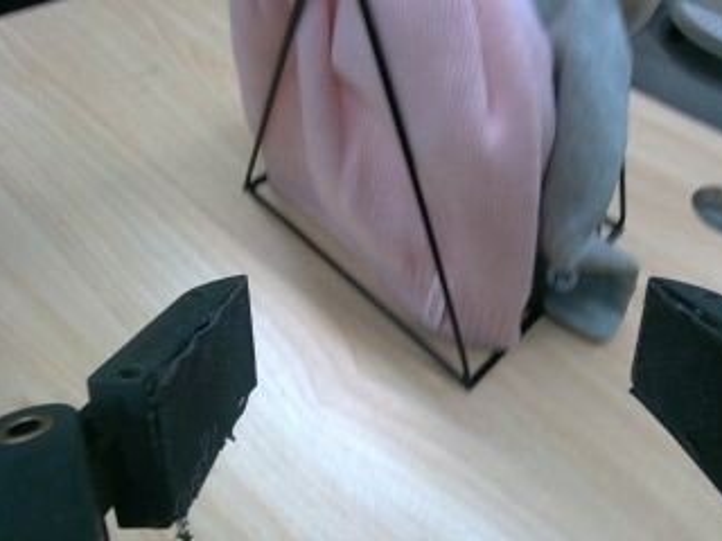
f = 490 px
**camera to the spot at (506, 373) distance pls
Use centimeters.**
24.9 centimeters.

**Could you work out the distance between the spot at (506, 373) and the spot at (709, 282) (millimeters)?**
151 millimeters.

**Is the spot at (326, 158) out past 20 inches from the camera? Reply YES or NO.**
NO.

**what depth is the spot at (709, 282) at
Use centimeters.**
28.4 centimeters.

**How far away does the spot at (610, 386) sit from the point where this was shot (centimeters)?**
24.4 centimeters.

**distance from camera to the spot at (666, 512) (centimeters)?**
20.7 centimeters.

